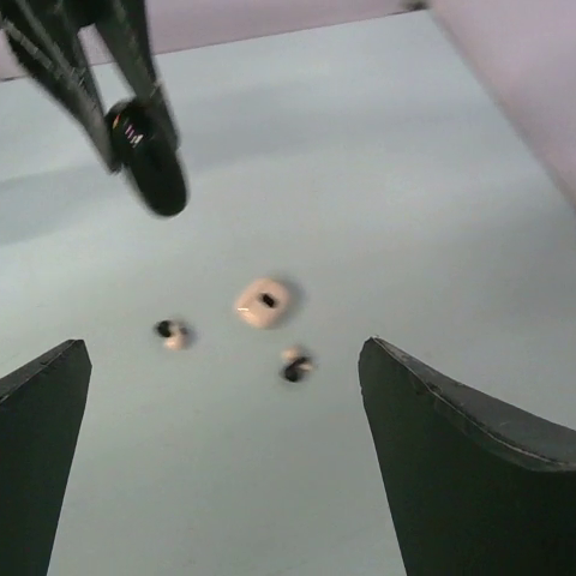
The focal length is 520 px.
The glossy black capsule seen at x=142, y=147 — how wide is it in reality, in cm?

Probably around 2.3 centimeters.

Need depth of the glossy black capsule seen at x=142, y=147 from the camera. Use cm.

It's 22.0 centimeters away.

